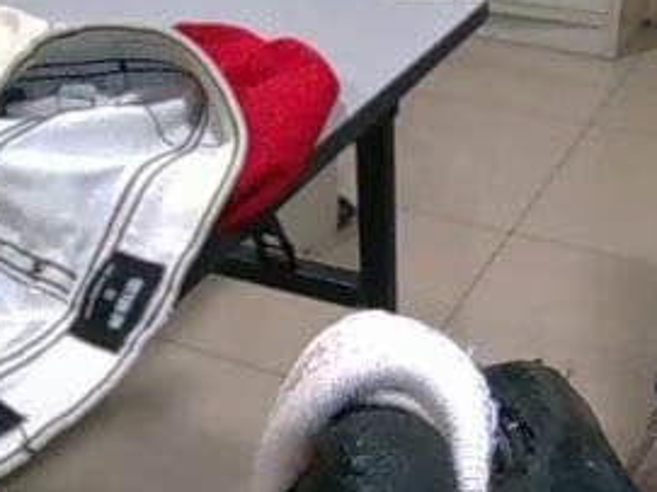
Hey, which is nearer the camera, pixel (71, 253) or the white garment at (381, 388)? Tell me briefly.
Looks like the white garment at (381, 388).
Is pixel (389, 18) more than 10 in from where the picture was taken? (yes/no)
Yes
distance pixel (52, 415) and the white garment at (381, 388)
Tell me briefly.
I get 10.8 in.
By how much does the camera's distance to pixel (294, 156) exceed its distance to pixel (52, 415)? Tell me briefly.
Pixel (294, 156) is 5.8 in farther back.
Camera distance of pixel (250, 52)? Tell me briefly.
The camera is 23.4 in from pixel (250, 52).
